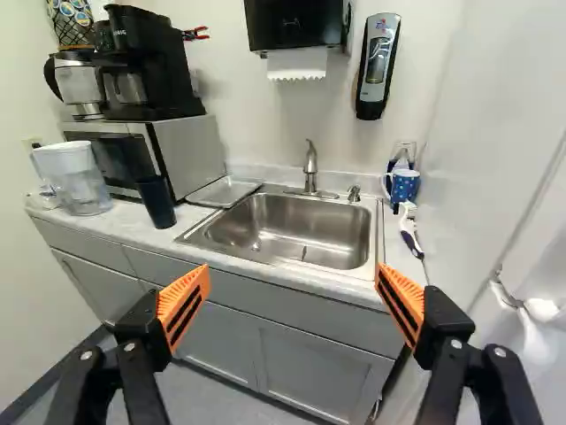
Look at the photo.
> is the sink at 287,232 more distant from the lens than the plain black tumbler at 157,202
Yes
